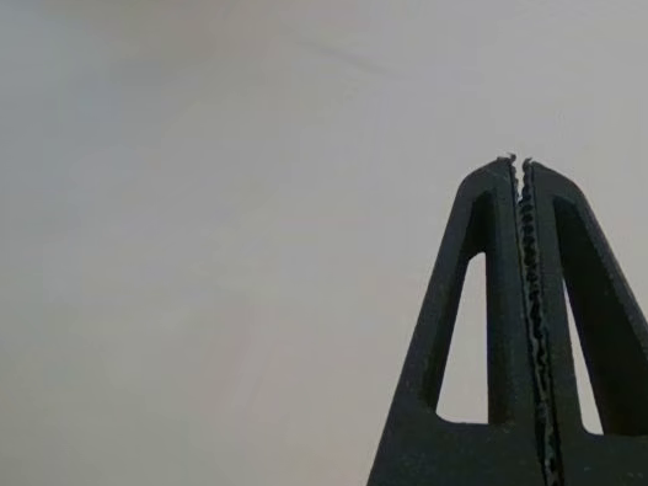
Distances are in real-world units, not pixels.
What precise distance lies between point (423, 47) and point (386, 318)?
0.371 ft

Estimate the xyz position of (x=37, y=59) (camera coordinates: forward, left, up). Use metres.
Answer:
(0.272, 0.092, 0.060)

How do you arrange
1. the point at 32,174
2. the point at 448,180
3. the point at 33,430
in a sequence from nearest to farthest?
the point at 448,180 < the point at 32,174 < the point at 33,430

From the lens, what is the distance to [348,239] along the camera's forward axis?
276mm

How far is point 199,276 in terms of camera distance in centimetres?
31.5

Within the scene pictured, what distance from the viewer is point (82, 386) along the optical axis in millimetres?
394

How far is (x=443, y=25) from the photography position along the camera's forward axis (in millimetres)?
214

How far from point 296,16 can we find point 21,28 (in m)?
0.10

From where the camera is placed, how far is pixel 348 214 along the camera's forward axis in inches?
10.61

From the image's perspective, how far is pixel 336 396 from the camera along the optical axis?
334mm

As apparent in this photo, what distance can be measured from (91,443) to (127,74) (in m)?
0.23

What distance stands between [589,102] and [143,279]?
191 mm

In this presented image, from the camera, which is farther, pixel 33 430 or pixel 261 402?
pixel 33 430

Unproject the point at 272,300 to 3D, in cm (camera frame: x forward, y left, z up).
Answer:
(31.0, 1.9, -2.2)

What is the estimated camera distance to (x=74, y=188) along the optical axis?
30.8 cm

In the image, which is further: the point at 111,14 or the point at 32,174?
the point at 32,174

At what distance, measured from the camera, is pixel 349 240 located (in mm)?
277

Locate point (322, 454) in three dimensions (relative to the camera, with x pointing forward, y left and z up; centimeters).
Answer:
(36.5, 0.0, -9.5)

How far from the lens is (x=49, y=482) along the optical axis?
471 millimetres

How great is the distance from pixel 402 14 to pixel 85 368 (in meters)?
0.24

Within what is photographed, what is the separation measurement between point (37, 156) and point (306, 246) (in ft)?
0.34

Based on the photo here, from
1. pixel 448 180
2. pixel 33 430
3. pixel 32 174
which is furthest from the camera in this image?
pixel 33 430
